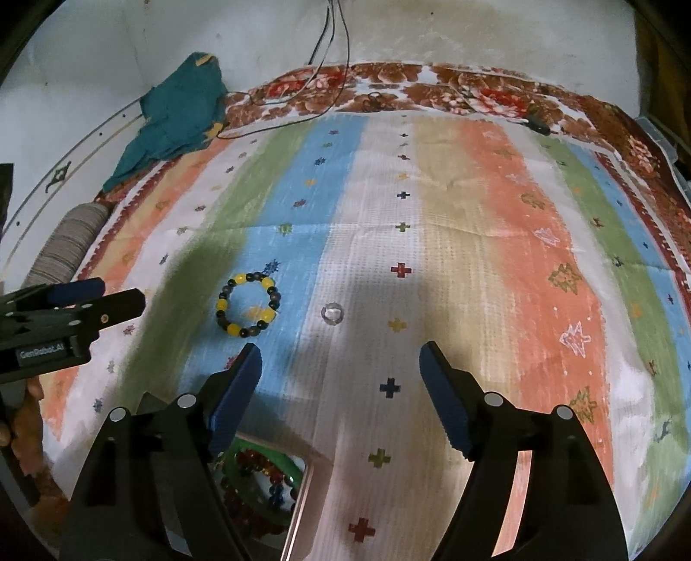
(1) Would you say the spot at pixel [458, 455] or the spot at pixel [320, 71] is farther from the camera? Answer in a sentence.
Solution: The spot at pixel [320, 71] is more distant.
(2) Tell me which of the spot at pixel [445, 102] and the spot at pixel [515, 250] sits nearer to the lens. Answer in a sentence.
Solution: The closer one is the spot at pixel [515, 250].
(3) The spot at pixel [378, 382] — depth? Answer in a sentence.
Solution: The depth is 19.7 cm.
